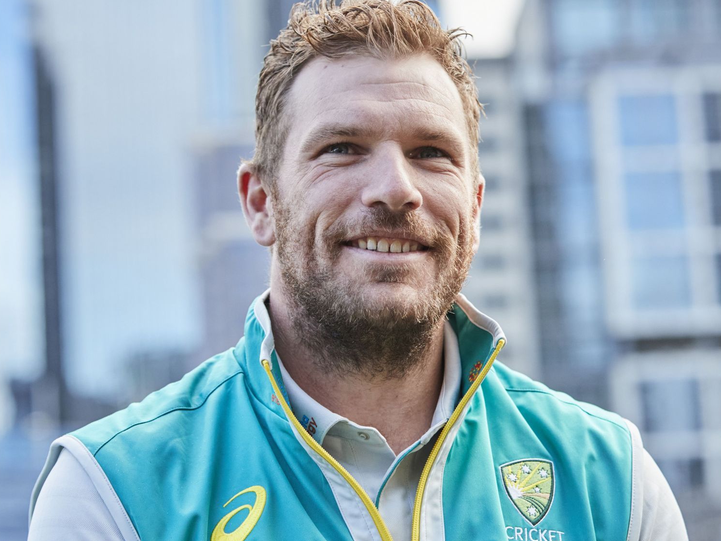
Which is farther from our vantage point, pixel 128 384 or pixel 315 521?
pixel 128 384

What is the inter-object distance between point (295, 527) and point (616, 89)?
37653mm

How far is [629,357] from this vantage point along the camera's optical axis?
3790 cm

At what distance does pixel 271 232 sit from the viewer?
163 centimetres

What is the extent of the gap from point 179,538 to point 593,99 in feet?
126

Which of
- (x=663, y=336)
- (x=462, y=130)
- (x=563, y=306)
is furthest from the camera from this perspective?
(x=563, y=306)

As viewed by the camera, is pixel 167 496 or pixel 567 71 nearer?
pixel 167 496

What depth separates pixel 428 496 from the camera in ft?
4.59

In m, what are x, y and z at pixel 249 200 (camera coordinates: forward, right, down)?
(1.69, -0.20, -0.13)

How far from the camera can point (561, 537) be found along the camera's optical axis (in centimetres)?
143

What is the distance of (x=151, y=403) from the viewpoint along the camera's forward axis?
4.81 ft

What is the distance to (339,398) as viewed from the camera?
1.53m

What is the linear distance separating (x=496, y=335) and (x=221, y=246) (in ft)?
156

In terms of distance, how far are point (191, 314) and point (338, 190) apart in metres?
54.0

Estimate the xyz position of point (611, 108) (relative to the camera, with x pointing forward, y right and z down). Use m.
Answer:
(36.95, 9.67, -6.24)

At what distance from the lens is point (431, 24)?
5.22 feet

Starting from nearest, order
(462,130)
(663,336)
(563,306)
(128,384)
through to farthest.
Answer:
(462,130) < (663,336) < (563,306) < (128,384)

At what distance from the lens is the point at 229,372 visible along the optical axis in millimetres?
1536

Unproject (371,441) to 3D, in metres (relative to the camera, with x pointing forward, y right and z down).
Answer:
(1.46, 0.02, 0.26)

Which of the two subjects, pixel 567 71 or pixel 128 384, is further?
pixel 128 384

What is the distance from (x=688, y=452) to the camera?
34.9 meters

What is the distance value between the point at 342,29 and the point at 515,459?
74 cm

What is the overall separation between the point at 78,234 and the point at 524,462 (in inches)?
2240
